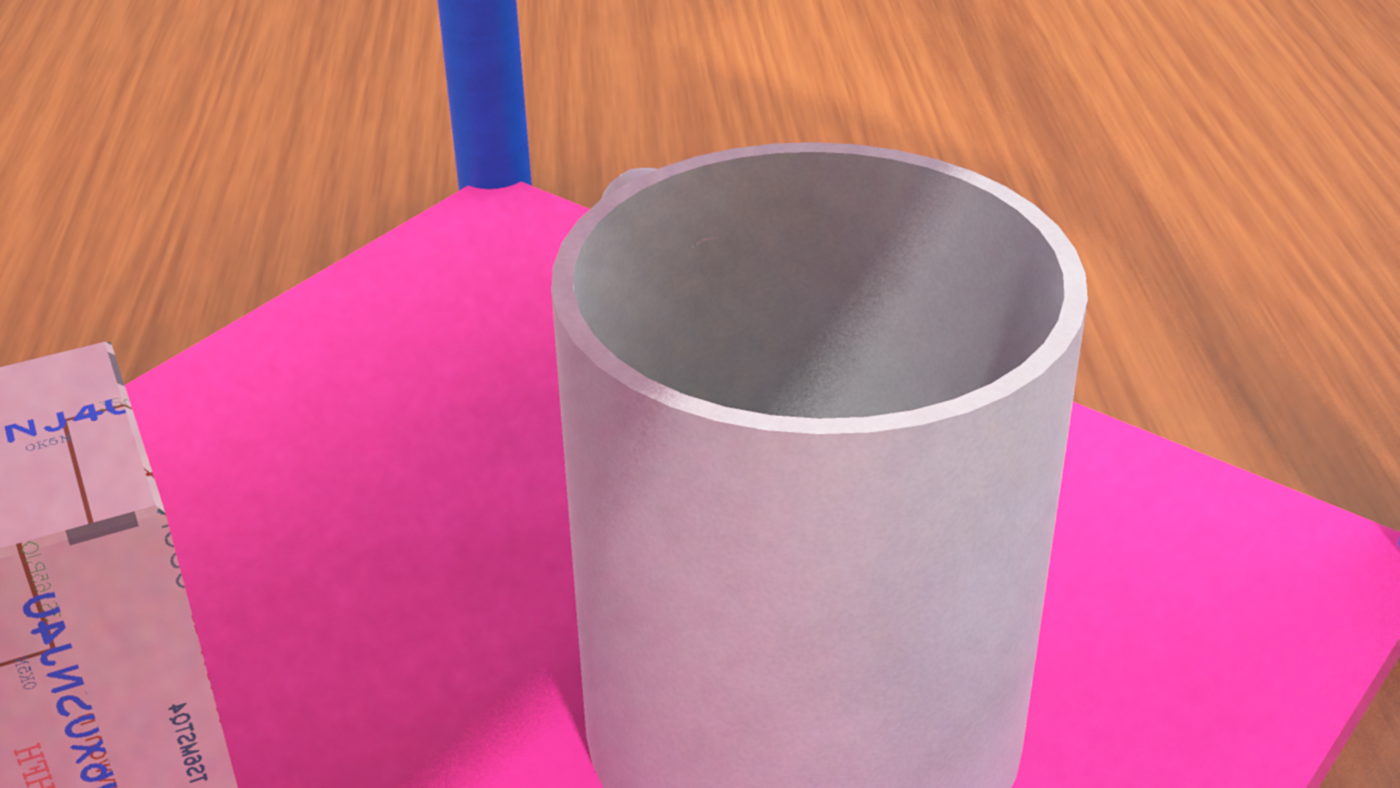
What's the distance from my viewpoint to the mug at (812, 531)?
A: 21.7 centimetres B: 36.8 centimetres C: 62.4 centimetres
A

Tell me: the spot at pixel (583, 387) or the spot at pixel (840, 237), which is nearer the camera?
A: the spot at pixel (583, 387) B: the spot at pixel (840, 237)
A

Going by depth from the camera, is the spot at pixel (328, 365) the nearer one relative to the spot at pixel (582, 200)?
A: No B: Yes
B

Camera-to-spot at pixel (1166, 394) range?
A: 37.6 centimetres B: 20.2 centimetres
A

